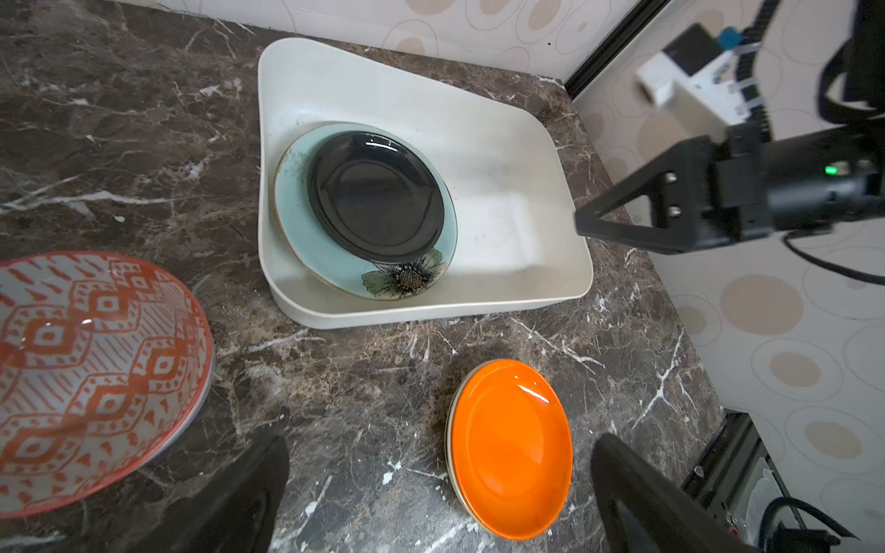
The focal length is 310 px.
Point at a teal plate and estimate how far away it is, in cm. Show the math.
Location: (373, 281)
Opposite edges: (275, 177), (455, 246)
Size in the image = sqrt((455 - 275)^2 + (246 - 177)^2) = 193 px
Real size: about 19.7 cm
Distance = focal length * real size / size in the image = 310 * 19.7 / 193 = 31.6 cm
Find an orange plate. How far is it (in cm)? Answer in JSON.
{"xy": [511, 436], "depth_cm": 33.3}
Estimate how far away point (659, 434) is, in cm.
45.9
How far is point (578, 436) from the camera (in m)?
0.39
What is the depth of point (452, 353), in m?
0.35
